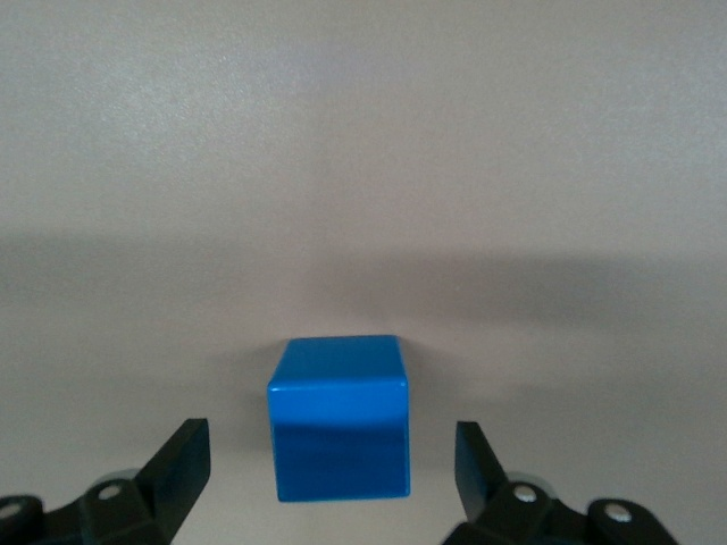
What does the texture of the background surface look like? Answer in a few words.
Fine, slightly speckled grain
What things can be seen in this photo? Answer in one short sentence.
A blue block sits on a plain greyish surface between two black gripper fingers.
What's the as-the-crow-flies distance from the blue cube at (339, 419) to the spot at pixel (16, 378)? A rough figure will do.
Straight line: 17 cm.
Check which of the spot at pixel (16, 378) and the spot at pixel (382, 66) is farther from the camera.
The more distant is the spot at pixel (16, 378).
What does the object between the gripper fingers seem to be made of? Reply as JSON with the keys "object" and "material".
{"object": "block", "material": "plastic"}
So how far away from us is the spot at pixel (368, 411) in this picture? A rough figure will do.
It's roughly 16 cm from the lens.
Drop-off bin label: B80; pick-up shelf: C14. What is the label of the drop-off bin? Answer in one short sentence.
The drop-off bin is labelled B80.
